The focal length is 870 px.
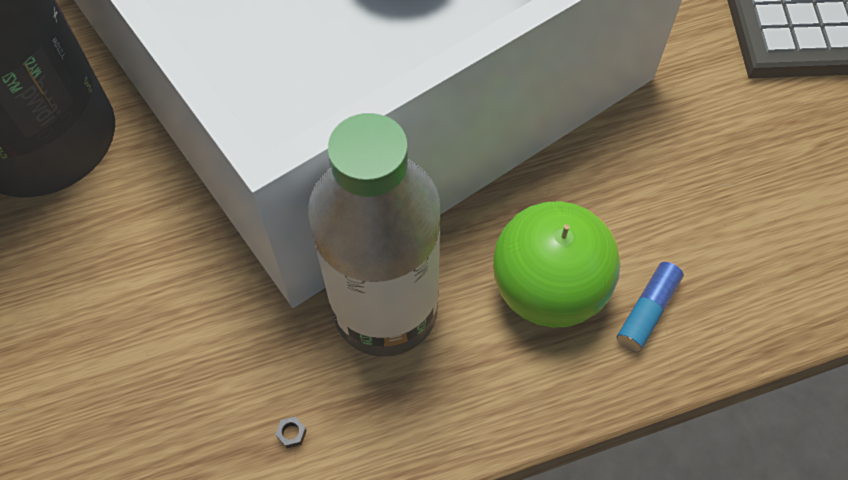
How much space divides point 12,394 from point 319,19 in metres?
0.284

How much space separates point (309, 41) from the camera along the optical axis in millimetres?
547

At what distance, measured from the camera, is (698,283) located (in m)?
0.471

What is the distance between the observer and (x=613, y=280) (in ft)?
1.400

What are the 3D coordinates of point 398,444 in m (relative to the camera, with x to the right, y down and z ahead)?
(-0.013, 0.101, 0.431)

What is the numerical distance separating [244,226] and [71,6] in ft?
0.753

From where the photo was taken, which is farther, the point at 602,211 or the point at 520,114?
the point at 602,211

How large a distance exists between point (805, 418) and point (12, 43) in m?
1.290

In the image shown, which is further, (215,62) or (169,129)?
(215,62)

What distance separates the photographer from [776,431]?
4.437 feet

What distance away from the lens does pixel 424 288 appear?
401 millimetres

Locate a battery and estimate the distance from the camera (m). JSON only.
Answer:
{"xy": [650, 306], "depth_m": 0.450}

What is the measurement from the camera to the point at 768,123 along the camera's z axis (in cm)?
52.0

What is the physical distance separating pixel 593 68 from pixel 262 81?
0.199 metres

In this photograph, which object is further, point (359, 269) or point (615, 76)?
point (615, 76)

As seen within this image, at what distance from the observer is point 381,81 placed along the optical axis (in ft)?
1.746

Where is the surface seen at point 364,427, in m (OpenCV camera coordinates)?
(-0.030, 0.093, 0.435)

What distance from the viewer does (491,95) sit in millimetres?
424
